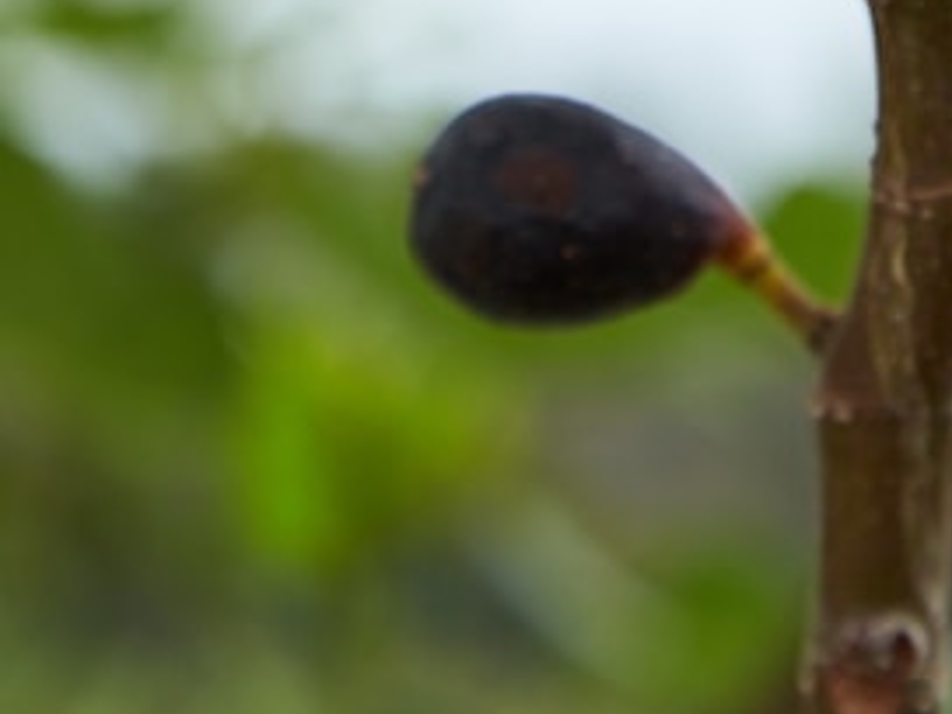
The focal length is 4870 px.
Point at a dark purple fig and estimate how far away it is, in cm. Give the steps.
Position in the image: (582, 218)
Opposite edges: (418, 180), (831, 313)
Span in pixels = √((831 − 418)² + (313 − 180)²) = 434 px
Real span ≈ 6.3 cm
Distance = focal length × real span ÷ span in pixels = 4870 × 6.3 ÷ 434 = 70.7 cm
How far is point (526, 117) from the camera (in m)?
0.705
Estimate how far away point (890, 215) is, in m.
0.649
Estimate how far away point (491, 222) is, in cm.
70.5
